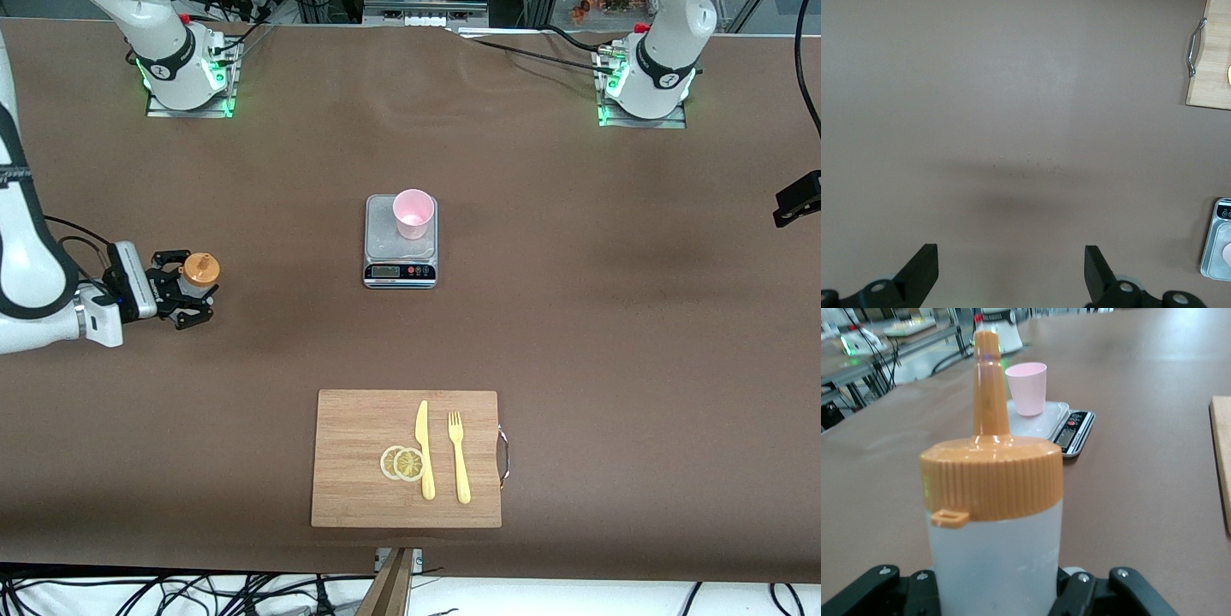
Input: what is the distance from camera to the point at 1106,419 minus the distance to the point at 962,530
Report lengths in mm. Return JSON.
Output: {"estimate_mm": 433}
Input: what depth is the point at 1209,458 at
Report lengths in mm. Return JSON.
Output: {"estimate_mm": 381}
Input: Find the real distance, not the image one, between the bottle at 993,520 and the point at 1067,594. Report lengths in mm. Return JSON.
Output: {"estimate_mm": 52}
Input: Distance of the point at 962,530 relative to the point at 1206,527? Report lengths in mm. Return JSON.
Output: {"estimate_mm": 326}
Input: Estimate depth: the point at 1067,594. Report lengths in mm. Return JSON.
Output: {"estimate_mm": 99}
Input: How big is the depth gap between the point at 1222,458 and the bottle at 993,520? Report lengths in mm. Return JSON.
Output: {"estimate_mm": 285}
